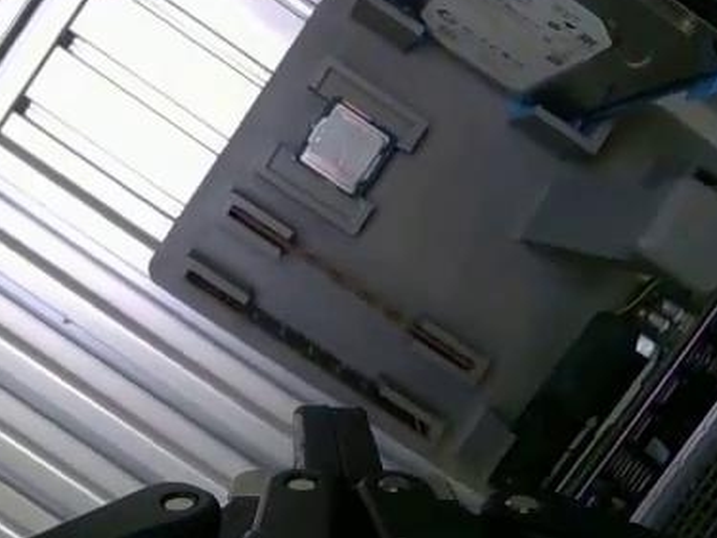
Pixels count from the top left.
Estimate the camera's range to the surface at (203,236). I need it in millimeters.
359 mm
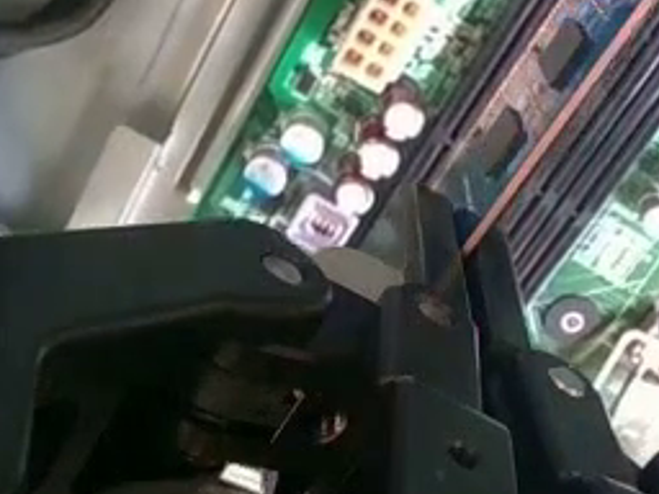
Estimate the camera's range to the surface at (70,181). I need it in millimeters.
222 mm
